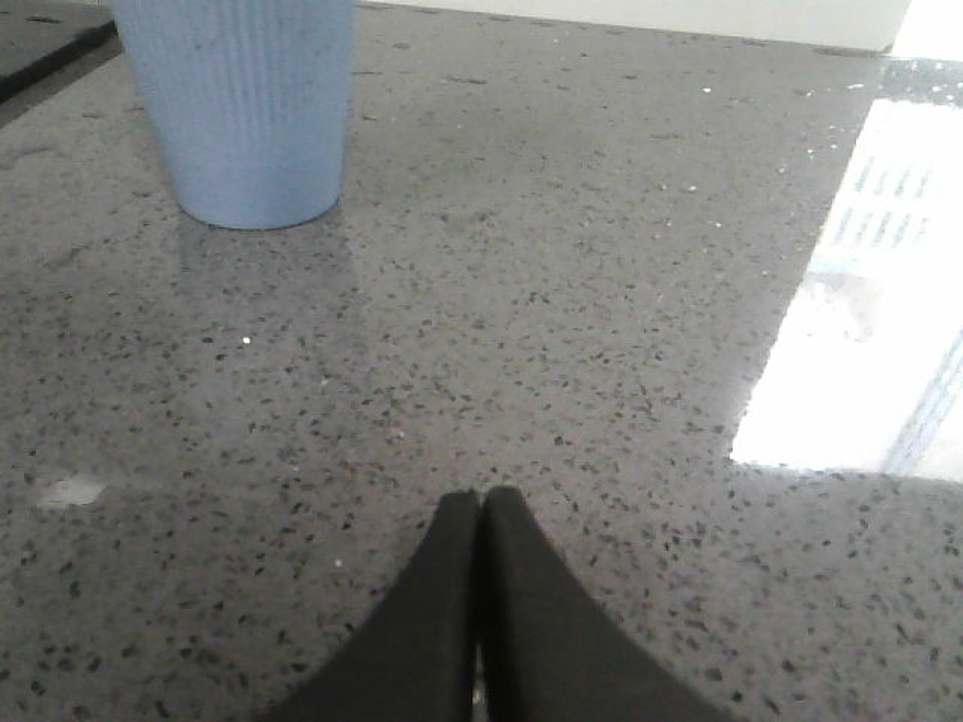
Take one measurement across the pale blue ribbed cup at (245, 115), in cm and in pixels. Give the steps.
Physical size ≈ 6.0 cm
Edges: (148, 115), (346, 115)
Apparent size = 346 − 148 = 198 px
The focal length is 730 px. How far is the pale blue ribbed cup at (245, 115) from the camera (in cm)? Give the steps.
Distance = focal length × physical size ÷ apparent size = 730 × 6.0 ÷ 198 = 22.1 cm
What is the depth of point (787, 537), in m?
0.16
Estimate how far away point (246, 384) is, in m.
0.19
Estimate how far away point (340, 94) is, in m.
0.24
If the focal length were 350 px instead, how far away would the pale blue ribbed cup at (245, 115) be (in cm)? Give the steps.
Distance = focal length × physical size ÷ apparent size = 350 × 6.0 ÷ 198 = 10.6 cm
